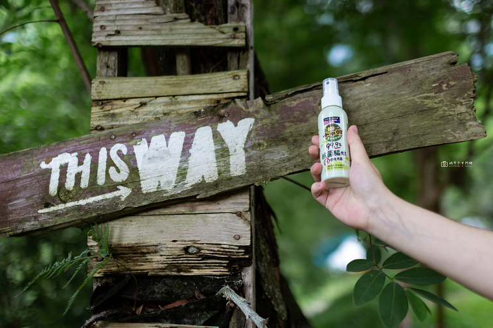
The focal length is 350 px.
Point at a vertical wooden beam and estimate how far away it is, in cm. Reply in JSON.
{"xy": [245, 63], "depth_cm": 64.6}
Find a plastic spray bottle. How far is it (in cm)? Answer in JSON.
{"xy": [333, 137], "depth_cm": 49.4}
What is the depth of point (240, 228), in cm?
57.8
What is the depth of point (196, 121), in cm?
60.1
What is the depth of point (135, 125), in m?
0.62
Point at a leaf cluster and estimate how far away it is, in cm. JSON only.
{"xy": [393, 290], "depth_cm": 51.8}
